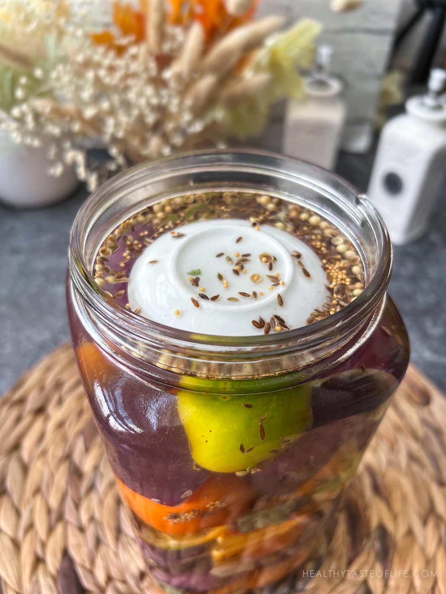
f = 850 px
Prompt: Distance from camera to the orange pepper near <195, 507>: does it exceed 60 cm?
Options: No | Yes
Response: No

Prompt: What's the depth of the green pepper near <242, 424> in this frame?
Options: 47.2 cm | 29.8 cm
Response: 29.8 cm

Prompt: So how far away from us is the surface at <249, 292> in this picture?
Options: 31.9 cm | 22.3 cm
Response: 31.9 cm

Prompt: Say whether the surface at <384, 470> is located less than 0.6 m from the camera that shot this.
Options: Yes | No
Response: Yes

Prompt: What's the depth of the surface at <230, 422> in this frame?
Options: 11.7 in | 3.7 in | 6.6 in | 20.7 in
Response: 11.7 in

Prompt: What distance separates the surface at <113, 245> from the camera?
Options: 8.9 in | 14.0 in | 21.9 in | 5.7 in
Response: 14.0 in

